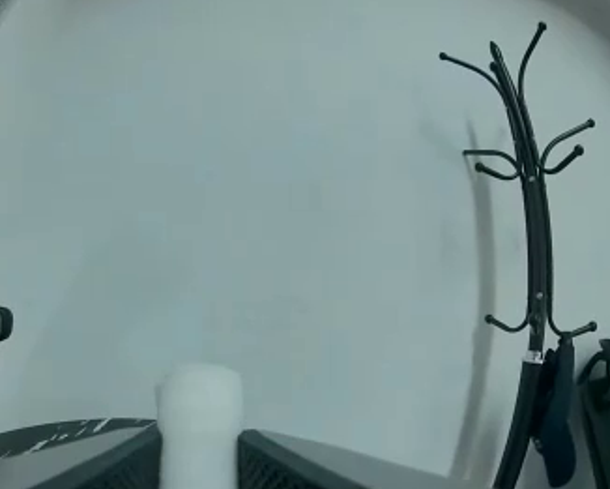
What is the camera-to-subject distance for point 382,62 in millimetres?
898

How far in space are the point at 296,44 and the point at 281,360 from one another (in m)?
0.98

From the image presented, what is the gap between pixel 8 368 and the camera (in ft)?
1.70

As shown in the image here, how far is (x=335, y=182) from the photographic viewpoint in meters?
0.78

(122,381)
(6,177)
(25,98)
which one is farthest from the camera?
(25,98)

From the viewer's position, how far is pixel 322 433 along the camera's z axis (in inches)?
24.47

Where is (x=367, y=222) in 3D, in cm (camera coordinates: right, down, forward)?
(16.1, -5.8, 75.9)

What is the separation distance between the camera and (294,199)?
755 millimetres

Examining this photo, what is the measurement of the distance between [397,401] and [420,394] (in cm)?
6.2

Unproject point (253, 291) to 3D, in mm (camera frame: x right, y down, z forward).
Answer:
(-124, 115, 688)

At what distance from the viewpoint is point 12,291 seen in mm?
593

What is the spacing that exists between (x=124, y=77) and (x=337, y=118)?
0.75m

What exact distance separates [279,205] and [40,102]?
110.1cm

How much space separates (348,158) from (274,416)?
2.294 feet

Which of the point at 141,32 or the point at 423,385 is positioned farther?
the point at 141,32

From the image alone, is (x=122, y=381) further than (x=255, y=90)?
No

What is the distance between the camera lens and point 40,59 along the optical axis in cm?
83.5

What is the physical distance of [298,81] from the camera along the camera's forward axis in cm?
84.9

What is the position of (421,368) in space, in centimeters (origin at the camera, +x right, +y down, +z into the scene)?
(30.8, 29.4, 68.7)

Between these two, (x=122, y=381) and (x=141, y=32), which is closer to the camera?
(x=122, y=381)

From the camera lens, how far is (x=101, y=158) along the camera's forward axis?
0.74 m

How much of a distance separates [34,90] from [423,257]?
5.202ft

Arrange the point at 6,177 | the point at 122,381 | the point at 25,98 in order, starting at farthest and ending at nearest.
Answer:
the point at 25,98 → the point at 6,177 → the point at 122,381
